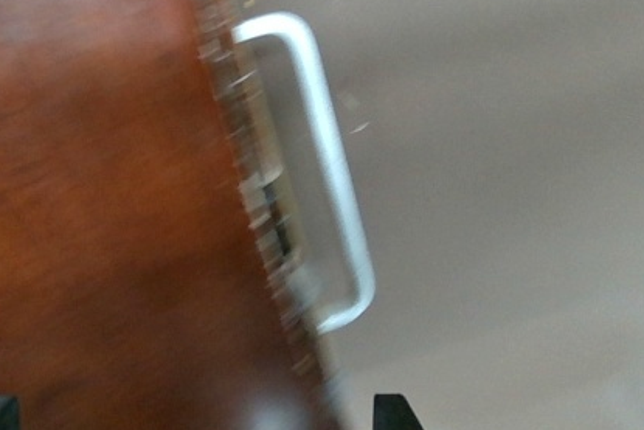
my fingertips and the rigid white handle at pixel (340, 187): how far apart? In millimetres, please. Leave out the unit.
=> 320
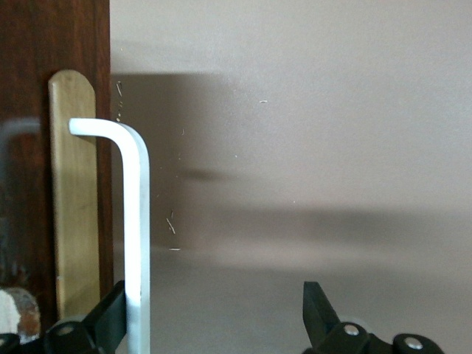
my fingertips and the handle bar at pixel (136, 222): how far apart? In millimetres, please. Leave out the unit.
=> 68
